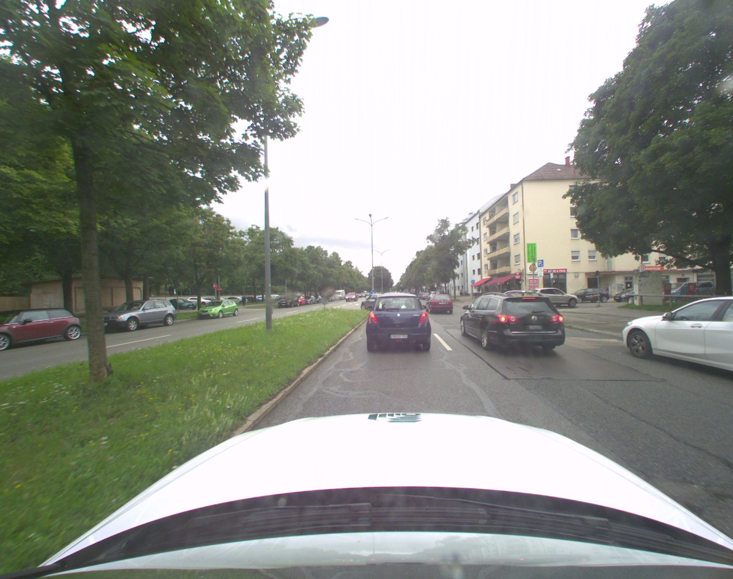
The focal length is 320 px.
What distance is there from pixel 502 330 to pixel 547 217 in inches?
1510

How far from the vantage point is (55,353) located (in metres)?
10.7

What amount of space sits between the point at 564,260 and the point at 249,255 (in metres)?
40.0

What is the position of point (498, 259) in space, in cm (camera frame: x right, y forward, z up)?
(2044, 4828, 455)

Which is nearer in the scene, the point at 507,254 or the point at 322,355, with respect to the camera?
the point at 322,355

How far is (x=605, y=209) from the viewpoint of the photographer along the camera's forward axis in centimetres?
1624

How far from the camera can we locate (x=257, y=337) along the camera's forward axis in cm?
974

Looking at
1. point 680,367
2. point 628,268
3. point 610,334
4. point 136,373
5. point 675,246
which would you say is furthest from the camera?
point 628,268

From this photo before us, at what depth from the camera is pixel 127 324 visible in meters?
17.5

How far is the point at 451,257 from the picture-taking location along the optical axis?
143 feet

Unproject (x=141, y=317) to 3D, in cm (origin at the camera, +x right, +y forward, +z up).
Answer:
(-1219, 1856, -152)

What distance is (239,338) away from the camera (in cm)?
965

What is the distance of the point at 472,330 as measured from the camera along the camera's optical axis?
9411 millimetres

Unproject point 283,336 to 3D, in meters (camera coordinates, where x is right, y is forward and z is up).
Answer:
(-2.36, 9.54, -1.36)

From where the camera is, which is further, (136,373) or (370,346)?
(370,346)

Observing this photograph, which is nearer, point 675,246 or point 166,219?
point 166,219

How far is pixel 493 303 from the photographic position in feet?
23.1

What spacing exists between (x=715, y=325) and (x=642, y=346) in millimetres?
1795

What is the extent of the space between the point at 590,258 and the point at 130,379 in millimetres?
45825

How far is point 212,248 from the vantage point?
32.1 meters

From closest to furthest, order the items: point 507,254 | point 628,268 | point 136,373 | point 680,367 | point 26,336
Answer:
point 136,373, point 680,367, point 26,336, point 628,268, point 507,254

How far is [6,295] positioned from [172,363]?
46.2 meters

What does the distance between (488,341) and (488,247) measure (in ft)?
165
